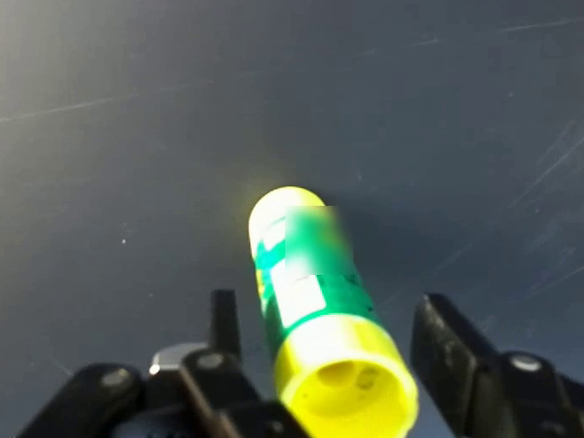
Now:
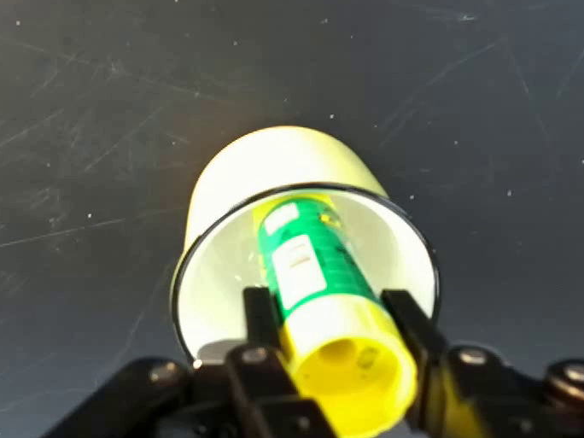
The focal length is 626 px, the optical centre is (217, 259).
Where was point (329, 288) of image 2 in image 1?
moved
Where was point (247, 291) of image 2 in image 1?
moved
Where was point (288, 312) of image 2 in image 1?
moved
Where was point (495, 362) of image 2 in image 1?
on the gripper
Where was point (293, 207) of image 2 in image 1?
moved
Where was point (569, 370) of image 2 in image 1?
on the gripper
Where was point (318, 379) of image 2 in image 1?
moved
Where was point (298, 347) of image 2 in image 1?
moved
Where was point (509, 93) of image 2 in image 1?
out of view
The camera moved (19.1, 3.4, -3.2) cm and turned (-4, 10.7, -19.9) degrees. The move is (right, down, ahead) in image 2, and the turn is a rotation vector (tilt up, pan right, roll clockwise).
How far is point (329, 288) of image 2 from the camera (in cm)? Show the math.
Same point in image 1: it moved, so can't triangulate
Depth ≈ 14.8 cm
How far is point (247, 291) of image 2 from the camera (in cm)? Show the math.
Same point in image 1: it moved, so can't triangulate
Depth ≈ 16.2 cm
